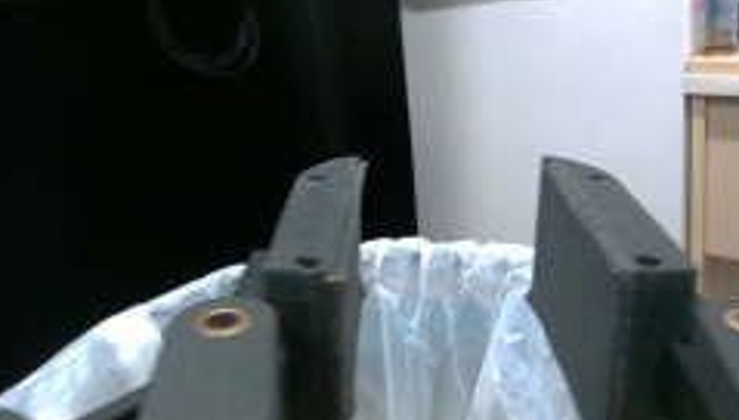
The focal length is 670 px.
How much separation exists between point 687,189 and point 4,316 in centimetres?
134.0

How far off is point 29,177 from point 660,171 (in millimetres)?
1232

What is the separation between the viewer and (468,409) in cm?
29.7

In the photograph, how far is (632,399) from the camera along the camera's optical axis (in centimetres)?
8.2

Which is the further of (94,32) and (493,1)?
(493,1)

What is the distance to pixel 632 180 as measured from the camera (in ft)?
4.679

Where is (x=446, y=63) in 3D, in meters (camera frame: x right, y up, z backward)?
(0.192, 0.363, -1.635)

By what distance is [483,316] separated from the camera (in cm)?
29.1

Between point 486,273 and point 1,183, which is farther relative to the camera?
point 1,183

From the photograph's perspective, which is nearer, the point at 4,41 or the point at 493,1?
the point at 4,41

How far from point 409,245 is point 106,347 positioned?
137 millimetres

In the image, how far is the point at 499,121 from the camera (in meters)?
1.597

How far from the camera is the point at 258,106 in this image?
1.571 meters

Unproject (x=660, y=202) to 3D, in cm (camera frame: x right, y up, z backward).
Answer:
(61.8, 1.7, -140.4)

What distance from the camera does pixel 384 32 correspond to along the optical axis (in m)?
1.440

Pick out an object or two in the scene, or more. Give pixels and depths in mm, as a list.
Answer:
- liner (437, 415): 310 mm

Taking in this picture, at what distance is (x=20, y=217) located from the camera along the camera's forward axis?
1240 mm

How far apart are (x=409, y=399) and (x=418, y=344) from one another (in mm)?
27
